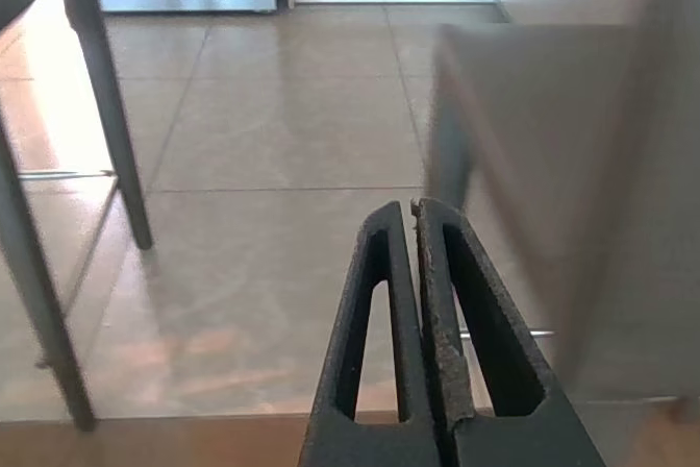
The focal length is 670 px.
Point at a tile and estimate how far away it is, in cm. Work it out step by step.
Location: (269, 133)
Edges: (171, 135), (412, 132)
Size in pixels = √((412 − 171)² + (135 − 132)²) = 241 px
Real size ≈ 59.9 cm
Depth = focal length × real size / size in pixels = 670 × 59.9 / 241 = 166.5 cm
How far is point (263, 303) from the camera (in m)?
1.160
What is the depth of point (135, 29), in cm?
226.0
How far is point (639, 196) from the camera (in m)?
0.253
